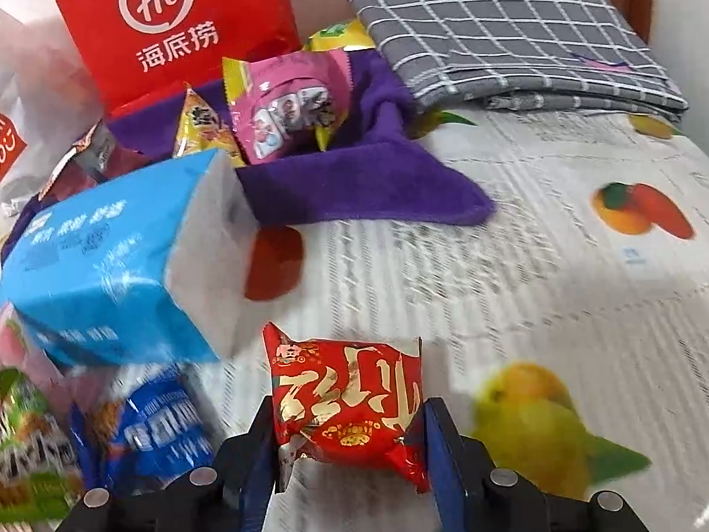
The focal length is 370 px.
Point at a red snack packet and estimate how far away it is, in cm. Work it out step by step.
Pixel: (346, 391)
Edge pixels: (339, 463), (354, 341)
Size in pixels = √((354 − 339)² + (463 − 341)²) = 123 px
Real size ≈ 3.7 cm
Depth = focal length × real size / size in pixels = 370 × 3.7 / 123 = 11.1 cm
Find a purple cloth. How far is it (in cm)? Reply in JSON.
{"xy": [364, 186], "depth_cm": 17.7}
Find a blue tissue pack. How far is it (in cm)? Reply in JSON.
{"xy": [106, 264], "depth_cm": 11.7}
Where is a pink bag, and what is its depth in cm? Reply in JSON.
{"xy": [286, 103], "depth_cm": 19.7}
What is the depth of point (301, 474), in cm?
12.0
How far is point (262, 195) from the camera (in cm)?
18.4
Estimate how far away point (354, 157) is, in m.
0.168
